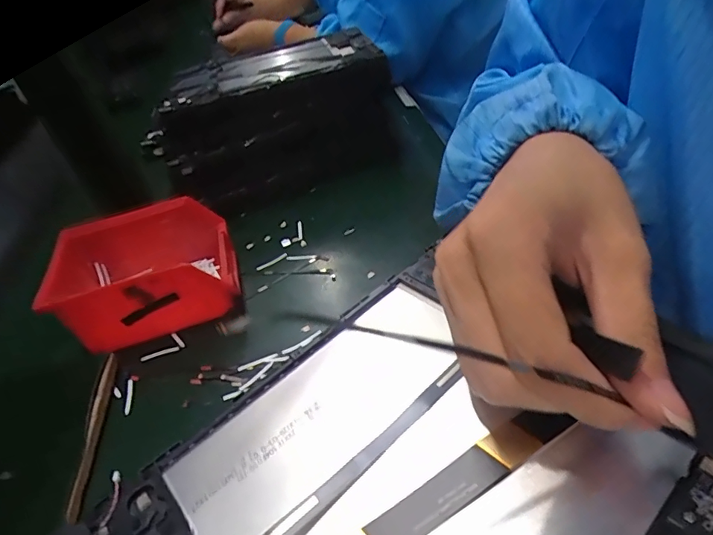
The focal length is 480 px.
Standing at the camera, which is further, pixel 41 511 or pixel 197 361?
pixel 197 361

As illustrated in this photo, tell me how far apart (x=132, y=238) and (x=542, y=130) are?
1.274ft

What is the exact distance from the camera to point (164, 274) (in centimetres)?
37.0

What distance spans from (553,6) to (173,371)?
37.7 cm

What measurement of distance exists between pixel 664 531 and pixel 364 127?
47.2 cm

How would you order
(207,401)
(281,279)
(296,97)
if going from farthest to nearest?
1. (296,97)
2. (281,279)
3. (207,401)

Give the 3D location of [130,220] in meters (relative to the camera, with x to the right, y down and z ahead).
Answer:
(-0.209, -0.044, 0.440)

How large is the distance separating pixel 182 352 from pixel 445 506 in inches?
12.10

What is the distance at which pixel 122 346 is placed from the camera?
0.408 m

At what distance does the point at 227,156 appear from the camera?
1.702 ft

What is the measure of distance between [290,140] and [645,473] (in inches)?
17.48

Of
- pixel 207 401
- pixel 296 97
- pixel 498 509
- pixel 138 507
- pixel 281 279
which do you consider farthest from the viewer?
pixel 296 97

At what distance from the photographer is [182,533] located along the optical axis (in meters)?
0.160

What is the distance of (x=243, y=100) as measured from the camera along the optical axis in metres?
0.497

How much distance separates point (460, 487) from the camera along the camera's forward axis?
152mm

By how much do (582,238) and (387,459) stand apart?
0.099 meters

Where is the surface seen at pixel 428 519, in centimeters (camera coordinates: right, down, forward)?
(2.2, 7.8, 14.7)

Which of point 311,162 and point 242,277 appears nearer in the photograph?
point 242,277

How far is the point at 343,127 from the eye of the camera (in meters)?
0.524

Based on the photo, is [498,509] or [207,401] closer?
[498,509]

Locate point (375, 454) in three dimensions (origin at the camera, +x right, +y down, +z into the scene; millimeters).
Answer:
(7, 66, 169)

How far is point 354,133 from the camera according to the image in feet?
1.751

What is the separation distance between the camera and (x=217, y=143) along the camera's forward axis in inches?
20.19
